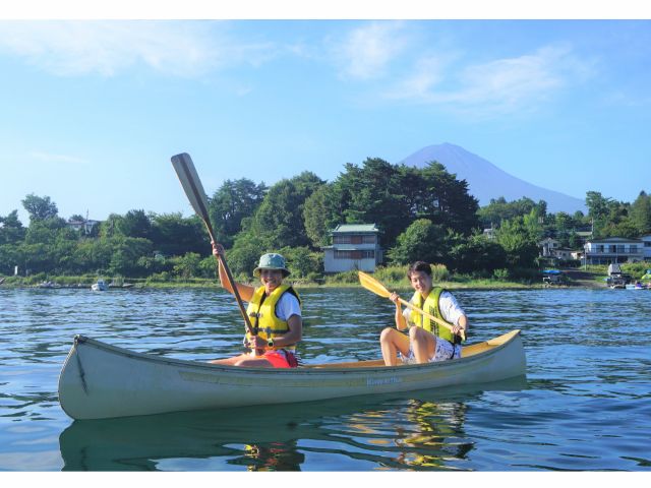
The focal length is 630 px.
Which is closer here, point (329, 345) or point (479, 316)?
point (329, 345)

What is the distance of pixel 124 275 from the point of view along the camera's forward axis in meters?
51.6

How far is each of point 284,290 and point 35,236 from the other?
58.5m

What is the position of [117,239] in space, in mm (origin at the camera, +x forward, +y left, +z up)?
(54406, 18063, 397)

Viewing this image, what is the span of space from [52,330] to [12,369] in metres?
5.41

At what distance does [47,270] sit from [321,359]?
51351 mm

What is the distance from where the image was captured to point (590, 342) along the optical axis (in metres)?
11.2

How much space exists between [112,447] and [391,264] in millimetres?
40667

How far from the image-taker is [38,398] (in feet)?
20.8

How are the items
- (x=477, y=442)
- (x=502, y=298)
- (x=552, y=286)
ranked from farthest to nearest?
(x=552, y=286)
(x=502, y=298)
(x=477, y=442)

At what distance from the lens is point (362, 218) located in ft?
163

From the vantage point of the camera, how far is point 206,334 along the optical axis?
12.3 m

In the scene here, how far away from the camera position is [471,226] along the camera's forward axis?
5134 cm

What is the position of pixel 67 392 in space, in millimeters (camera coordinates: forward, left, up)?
(4918, 2024, -1170)

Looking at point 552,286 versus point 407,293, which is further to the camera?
point 552,286

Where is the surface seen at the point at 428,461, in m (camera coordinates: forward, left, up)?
(4.22, -0.70, -1.46)

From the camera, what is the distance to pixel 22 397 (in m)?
6.39

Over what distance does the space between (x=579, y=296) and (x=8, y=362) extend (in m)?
26.8

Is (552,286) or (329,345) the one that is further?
(552,286)

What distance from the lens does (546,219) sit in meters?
73.9

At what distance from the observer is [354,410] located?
5.88m

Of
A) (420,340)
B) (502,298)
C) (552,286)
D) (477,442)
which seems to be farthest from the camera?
(552,286)

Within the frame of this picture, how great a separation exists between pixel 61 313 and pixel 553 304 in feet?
54.5
